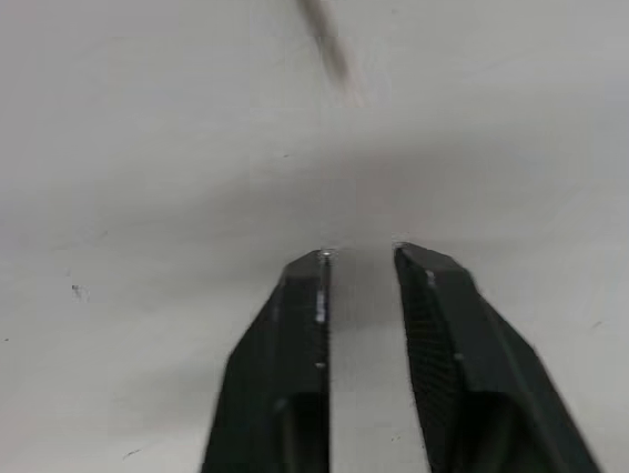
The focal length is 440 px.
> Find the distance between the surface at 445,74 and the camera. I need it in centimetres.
Estimated at 10.0 cm.
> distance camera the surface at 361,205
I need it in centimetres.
I'd say 10.0 cm.
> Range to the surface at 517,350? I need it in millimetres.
Somewhere near 64 mm.
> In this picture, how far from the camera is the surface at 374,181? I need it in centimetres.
The surface at 374,181 sits about 10.0 cm away.
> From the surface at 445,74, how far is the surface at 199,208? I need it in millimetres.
My estimate is 65 mm.
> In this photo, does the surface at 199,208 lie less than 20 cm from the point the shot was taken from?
Yes
